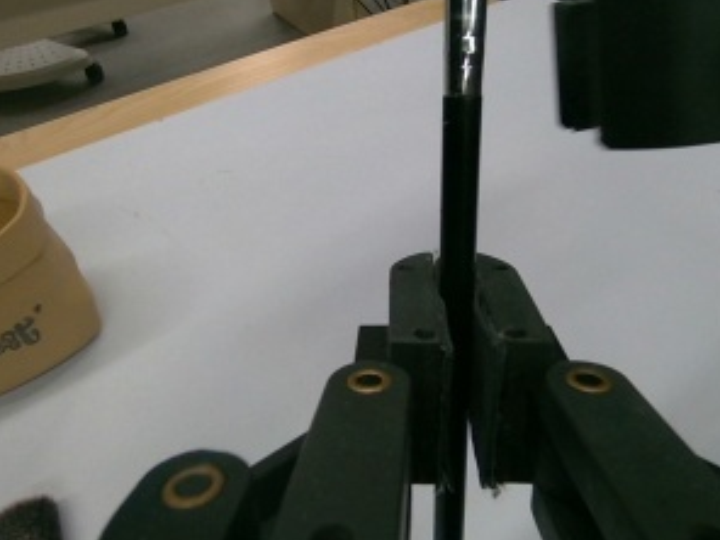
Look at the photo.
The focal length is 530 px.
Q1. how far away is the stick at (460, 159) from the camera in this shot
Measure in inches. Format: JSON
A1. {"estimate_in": 3.4}

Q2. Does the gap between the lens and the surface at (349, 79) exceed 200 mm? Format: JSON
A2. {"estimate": true}

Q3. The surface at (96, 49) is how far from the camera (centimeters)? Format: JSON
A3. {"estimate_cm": 190.9}

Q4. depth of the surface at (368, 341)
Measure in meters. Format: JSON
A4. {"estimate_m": 0.092}

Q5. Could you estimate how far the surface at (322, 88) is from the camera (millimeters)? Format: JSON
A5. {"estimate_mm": 422}

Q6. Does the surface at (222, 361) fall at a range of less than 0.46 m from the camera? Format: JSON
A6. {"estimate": true}

